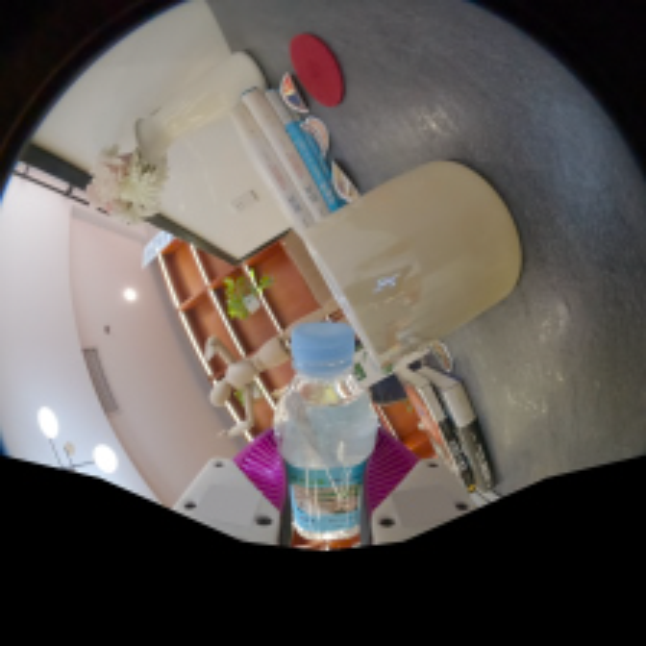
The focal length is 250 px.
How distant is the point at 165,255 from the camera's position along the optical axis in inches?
93.75

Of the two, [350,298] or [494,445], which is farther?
[494,445]

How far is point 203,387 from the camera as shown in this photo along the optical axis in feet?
7.249

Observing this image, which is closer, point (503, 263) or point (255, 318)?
point (503, 263)

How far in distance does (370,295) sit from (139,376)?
213.1 cm

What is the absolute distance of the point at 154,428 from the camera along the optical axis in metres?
1.416

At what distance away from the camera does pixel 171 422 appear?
161.5cm

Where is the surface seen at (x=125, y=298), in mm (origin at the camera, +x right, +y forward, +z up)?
(-1829, 1758, 212)

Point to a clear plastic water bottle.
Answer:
(327, 439)

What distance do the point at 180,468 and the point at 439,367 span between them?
194.1 centimetres

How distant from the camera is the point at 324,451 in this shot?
9.1 cm

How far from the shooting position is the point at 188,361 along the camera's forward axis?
87.11 inches

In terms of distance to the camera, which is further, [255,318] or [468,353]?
[255,318]

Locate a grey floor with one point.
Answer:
(434, 73)

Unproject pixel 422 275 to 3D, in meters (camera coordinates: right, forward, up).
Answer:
(0.036, 0.087, 0.017)

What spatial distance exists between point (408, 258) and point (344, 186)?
0.225 m

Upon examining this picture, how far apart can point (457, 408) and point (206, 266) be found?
2.600 m

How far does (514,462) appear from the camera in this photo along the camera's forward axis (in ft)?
0.573

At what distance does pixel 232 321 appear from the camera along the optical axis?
2364 mm
